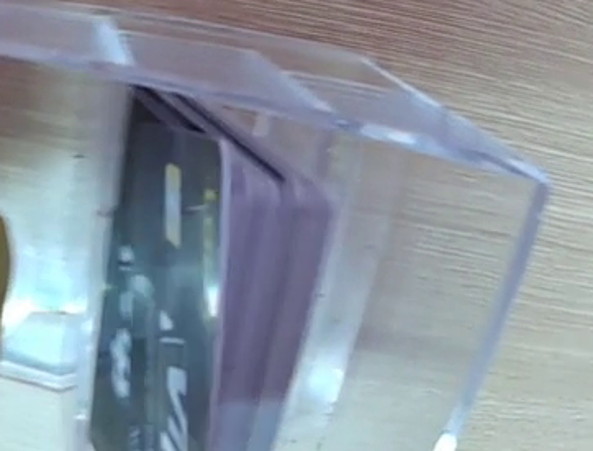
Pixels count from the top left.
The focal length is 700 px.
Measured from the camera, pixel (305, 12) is 148 mm away.
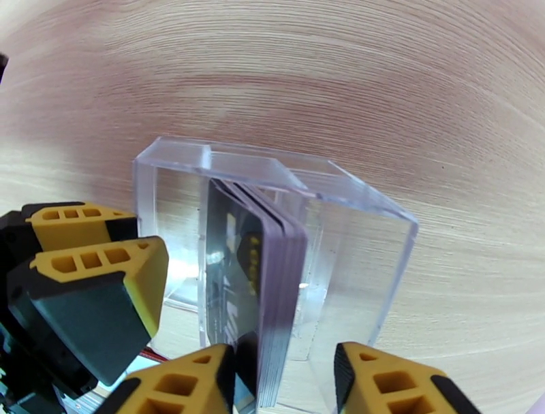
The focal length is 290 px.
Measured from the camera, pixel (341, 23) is 111 mm away.
